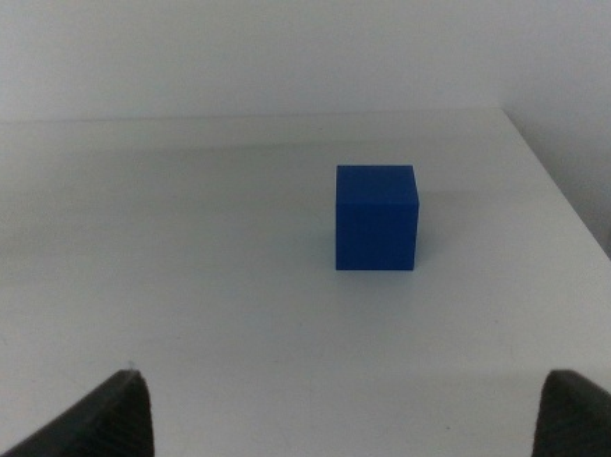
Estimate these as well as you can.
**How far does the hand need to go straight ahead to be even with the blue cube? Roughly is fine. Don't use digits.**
twenty-five centimetres

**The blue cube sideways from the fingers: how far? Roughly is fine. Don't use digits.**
right three centimetres

